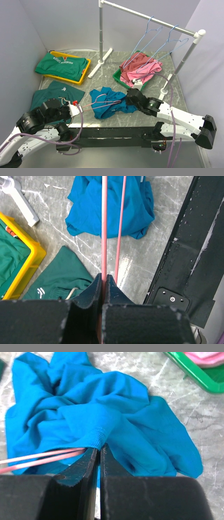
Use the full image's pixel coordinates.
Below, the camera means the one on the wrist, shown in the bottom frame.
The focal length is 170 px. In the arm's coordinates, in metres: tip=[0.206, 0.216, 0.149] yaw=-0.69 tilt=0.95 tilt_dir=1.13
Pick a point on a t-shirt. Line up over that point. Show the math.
T-shirt: pixel (98, 437)
Spot straight below the gripper: (130, 439)
Gap right in the image ~ 0.003 m
Gap up in the image ~ 0.009 m
Image right, in the arm's axes = (cos(yaw), sin(yaw)) = (cos(-0.69), sin(-0.69)) = (0.771, -0.637)
Image up, in the arm's axes = (-sin(yaw), cos(yaw)) = (0.637, 0.771)
Move = gap right * image right + gap up * image up = 0.003 * (0.771, -0.637) + 0.009 * (0.637, 0.771) = (0.008, 0.005) m
Goal = tip + move = (0.206, 0.216) + (0.008, 0.005) = (0.214, 0.221) m
Length of the move = sqrt(0.008**2 + 0.005**2) = 0.009 m
Already lined up (within 0.02 m)? 0.009 < 0.02, so yes
